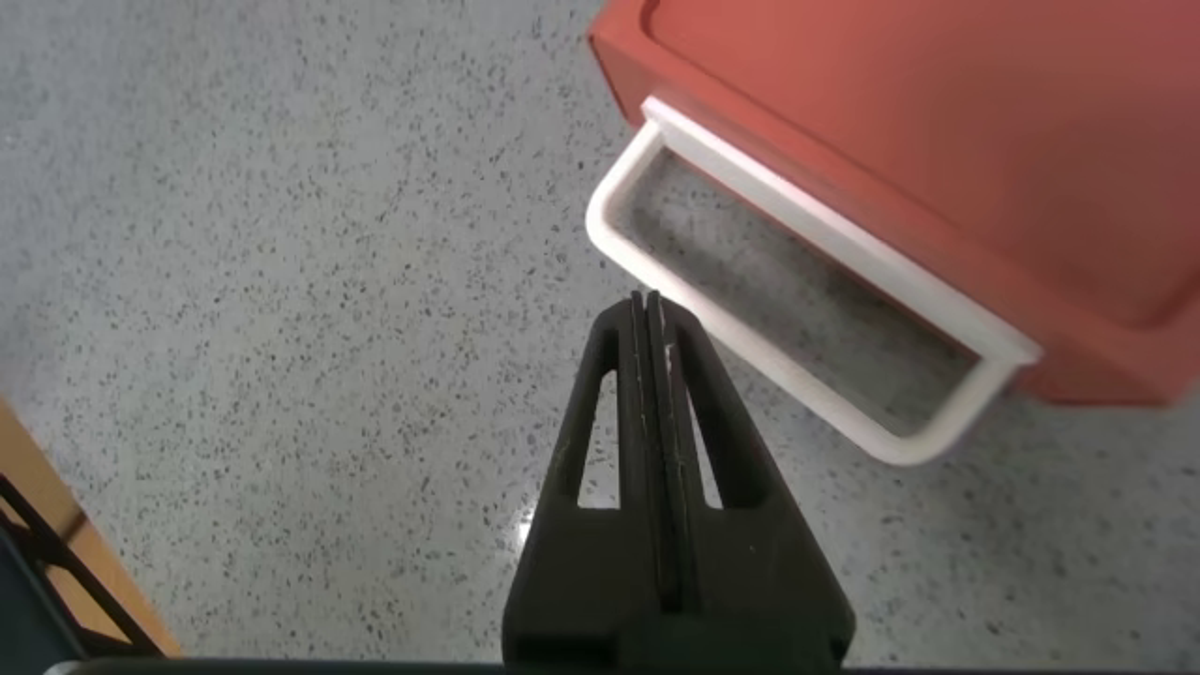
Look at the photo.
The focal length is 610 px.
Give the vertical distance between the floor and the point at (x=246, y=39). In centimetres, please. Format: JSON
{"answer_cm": 0.0}
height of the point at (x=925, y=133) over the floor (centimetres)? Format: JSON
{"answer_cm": 7.3}
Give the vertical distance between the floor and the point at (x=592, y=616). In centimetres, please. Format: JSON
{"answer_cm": 19.4}
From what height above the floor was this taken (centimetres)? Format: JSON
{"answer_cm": 25.8}
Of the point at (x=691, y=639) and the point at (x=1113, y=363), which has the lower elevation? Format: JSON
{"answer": "point at (x=1113, y=363)"}
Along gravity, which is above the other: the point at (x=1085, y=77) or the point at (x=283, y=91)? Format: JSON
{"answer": "point at (x=1085, y=77)"}
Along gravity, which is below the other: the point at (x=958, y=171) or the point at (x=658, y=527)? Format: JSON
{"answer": "point at (x=958, y=171)"}
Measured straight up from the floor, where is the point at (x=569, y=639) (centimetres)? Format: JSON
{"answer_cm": 19.5}
